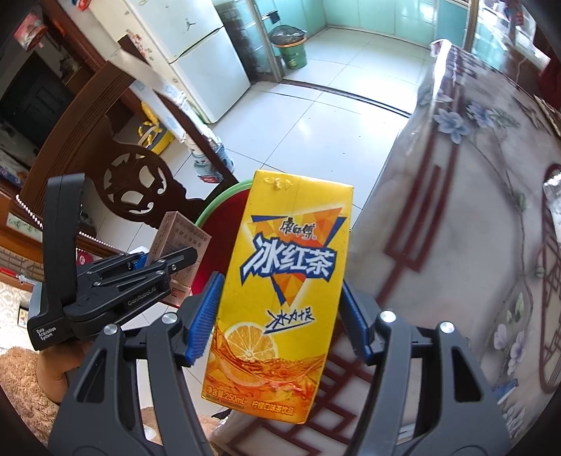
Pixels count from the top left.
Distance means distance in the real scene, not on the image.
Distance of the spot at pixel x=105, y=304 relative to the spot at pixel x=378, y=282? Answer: 207mm
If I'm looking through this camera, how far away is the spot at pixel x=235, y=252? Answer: 103mm
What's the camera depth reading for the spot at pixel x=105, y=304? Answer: 88mm
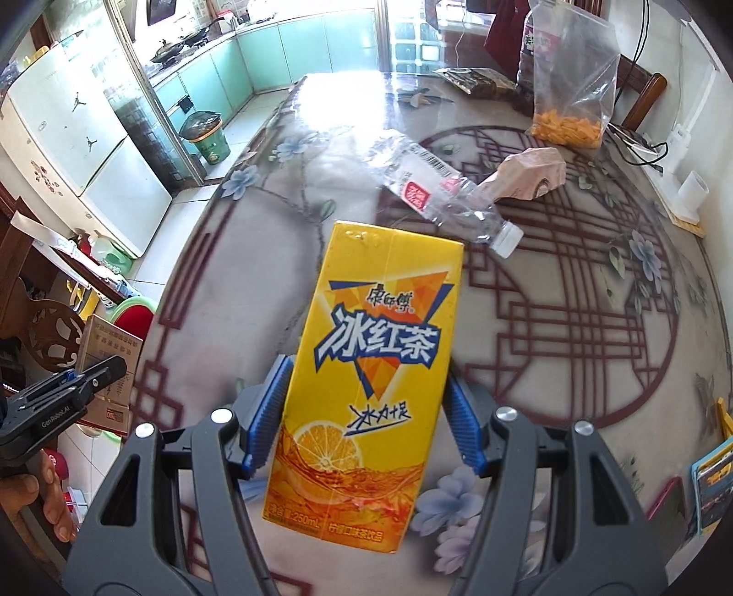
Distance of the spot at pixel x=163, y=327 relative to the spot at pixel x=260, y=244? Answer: 146mm
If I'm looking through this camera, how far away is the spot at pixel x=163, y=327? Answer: 251mm
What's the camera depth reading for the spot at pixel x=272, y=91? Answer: 2173mm
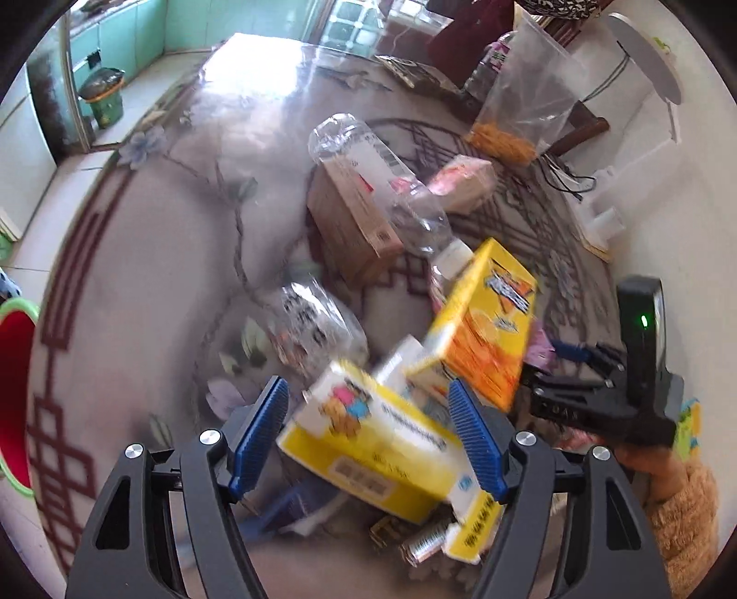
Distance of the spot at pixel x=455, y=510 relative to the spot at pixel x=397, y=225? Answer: 203mm
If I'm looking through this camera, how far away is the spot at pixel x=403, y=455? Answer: 139mm
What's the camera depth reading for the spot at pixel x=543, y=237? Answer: 369mm
